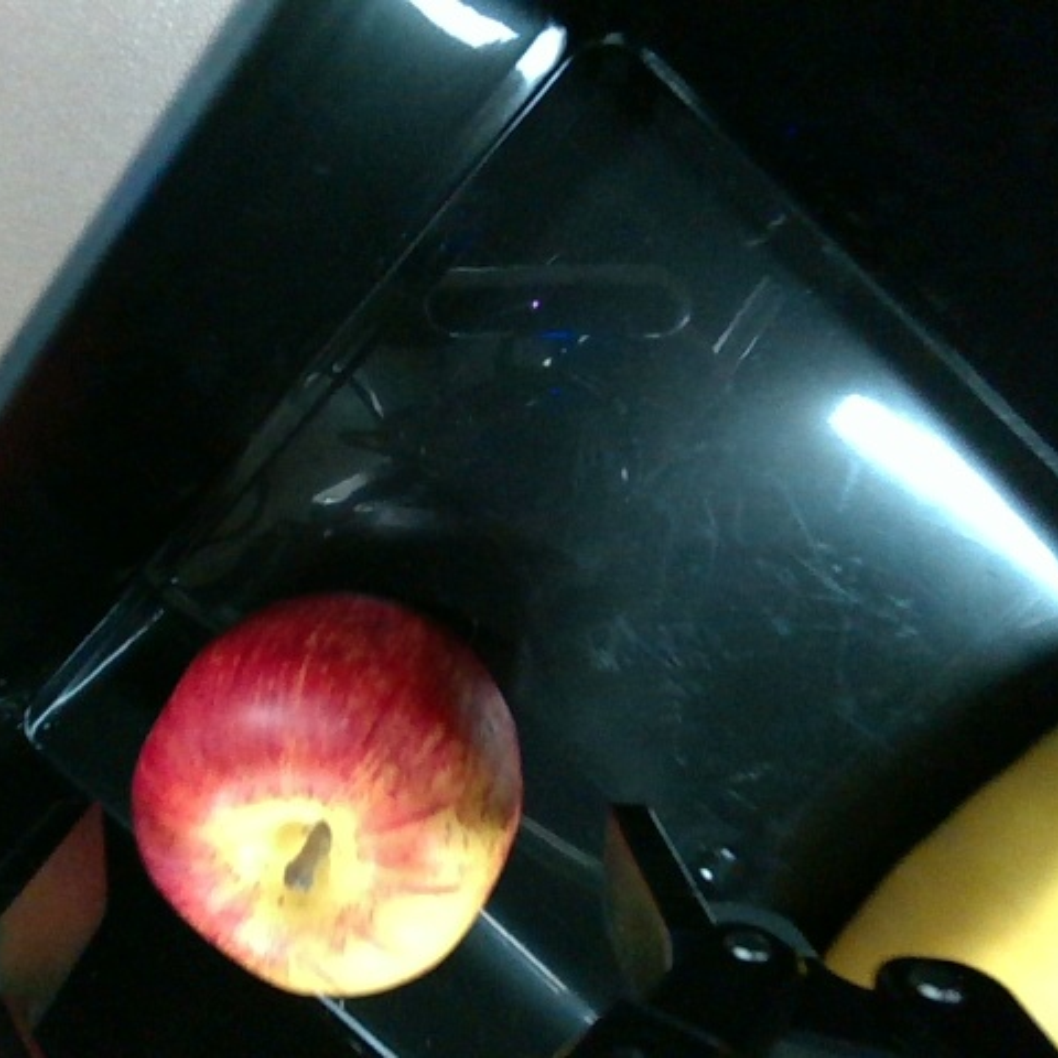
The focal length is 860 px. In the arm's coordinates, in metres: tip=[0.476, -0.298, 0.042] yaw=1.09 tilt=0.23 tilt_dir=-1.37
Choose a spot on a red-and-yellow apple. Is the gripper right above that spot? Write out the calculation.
Red-and-yellow apple: at (327, 790)
Spot straight below the gripper: (354, 861)
Offset right in the picture ≈ 0.002 m
Offset up in the picture ≈ 0.027 m
Picture right, in the arm's axes = (cos(yaw), sin(yaw)) = (cos(1.09), sin(1.09)) = (0.462, 0.887)
Picture up, in the arm's axes = (-sin(yaw), cos(yaw)) = (-0.887, 0.462)
Move = offset right × picture right + offset up × picture up = 0.002 × (0.462, 0.887) + 0.027 × (-0.887, 0.462) = (-0.023, 0.014) m
New position = tip + move = (0.476, -0.298) + (-0.023, 0.014) = (0.453, -0.284) m
Distance to move = √((-0.023)² + 0.014²) = 0.027 m
Lined up (within 0.02 m)? 0.027 ≥ 0.02, so no
